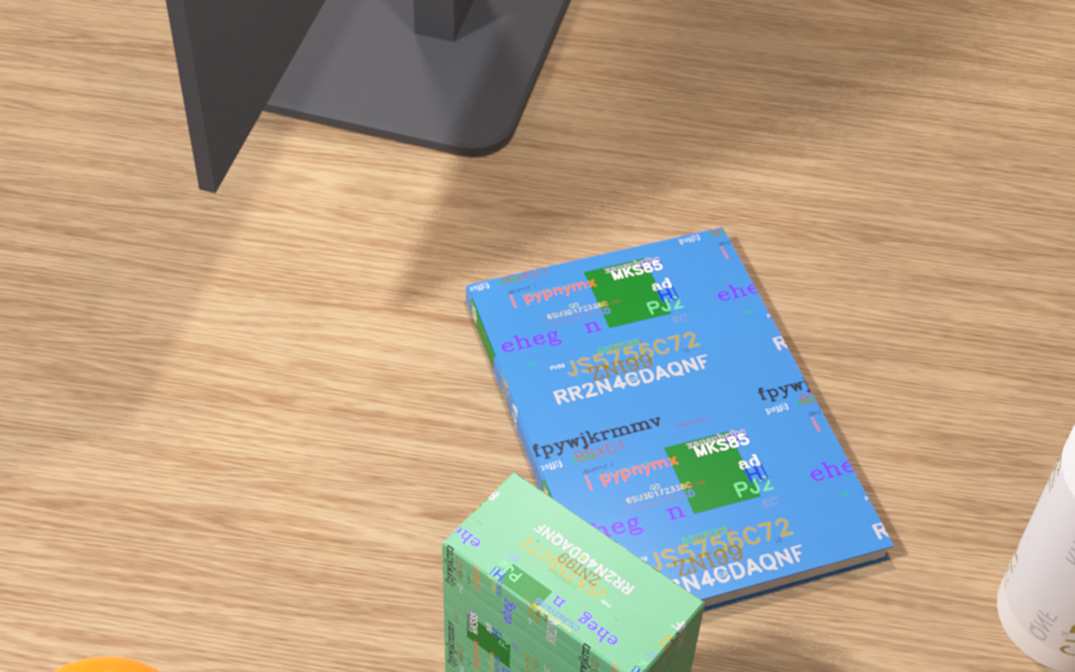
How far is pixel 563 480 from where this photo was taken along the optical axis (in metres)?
0.813

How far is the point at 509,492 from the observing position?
2.006 feet

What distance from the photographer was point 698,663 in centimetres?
76.8

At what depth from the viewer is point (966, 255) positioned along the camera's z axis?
93.2 centimetres

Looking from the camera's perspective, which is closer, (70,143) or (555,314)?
(555,314)

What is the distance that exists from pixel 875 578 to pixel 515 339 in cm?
21.6

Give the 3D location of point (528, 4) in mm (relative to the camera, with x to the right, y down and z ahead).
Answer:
(-5, -204, 1040)

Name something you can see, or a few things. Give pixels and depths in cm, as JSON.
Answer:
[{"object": "book", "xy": [677, 417], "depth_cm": 83.9}]

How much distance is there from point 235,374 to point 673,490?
9.13 inches

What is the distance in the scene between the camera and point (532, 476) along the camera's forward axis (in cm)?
83.0

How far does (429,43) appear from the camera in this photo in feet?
3.328

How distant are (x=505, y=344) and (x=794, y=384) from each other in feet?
0.486

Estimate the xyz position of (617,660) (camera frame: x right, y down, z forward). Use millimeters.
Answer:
(27, 109, 570)

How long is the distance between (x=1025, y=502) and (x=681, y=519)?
17.3 centimetres

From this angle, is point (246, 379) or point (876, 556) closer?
point (876, 556)

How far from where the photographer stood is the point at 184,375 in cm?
86.3

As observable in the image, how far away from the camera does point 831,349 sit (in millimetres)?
887

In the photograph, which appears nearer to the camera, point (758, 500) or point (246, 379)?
point (758, 500)
